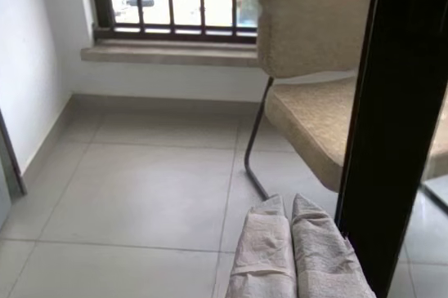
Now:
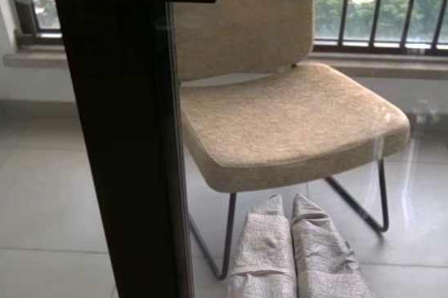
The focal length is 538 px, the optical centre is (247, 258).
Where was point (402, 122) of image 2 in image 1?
out of view
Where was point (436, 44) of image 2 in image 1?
out of view
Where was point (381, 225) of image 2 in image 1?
out of view
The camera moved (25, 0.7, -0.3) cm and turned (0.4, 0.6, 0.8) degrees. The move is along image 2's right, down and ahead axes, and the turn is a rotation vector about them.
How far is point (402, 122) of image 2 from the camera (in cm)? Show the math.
Same point in image 1: out of view, so can't triangulate
Depth by eye: about 127.5 cm
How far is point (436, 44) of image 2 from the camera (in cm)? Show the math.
Same point in image 1: out of view, so can't triangulate
Depth by eye: about 174.5 cm
